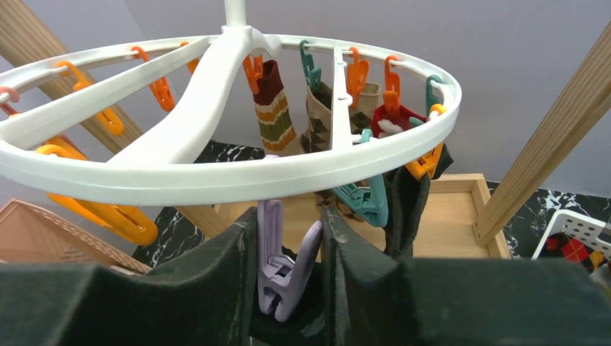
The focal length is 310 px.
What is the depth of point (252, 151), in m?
0.848
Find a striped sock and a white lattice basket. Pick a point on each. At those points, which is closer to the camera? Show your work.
Striped sock: at (277, 115), depth ~ 46.0 cm
White lattice basket: at (569, 227), depth ~ 53.5 cm
Comparison: 46.0 < 53.5
Answer: striped sock
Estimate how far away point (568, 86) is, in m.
0.315
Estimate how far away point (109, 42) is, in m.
0.596
